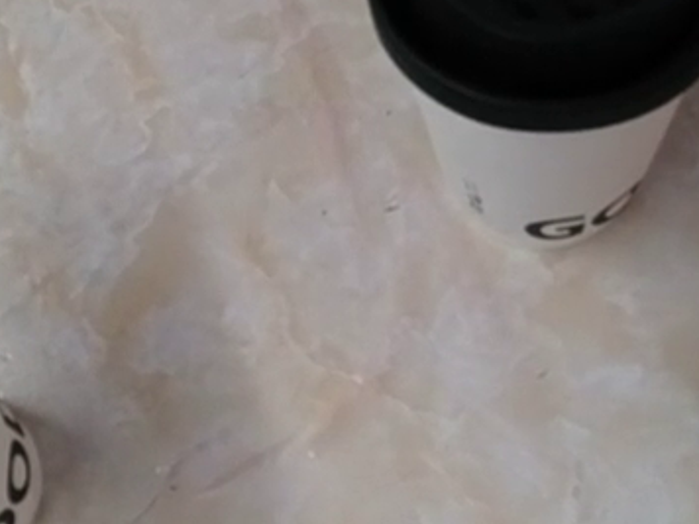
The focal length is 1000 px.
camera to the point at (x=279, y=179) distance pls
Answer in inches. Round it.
13
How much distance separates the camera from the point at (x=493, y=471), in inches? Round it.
12
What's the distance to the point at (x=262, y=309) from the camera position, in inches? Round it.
13
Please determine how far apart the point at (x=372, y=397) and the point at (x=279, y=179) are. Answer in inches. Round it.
3
